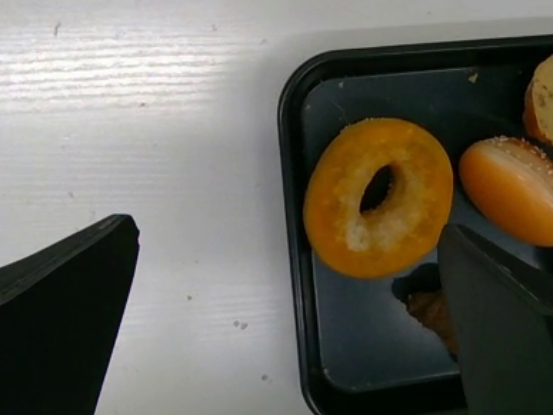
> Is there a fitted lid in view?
no
> How far away does the point at (269, 72) sit from the point where this was shot in centimeters?
approx. 33.7 cm
